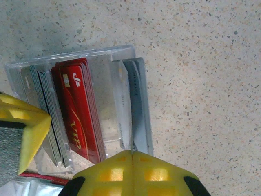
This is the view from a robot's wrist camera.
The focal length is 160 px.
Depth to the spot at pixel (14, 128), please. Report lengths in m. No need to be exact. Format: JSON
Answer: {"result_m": 0.08}
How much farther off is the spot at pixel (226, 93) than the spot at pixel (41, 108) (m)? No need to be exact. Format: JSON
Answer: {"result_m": 0.07}
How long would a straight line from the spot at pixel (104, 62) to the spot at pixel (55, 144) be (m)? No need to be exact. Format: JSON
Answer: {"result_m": 0.09}
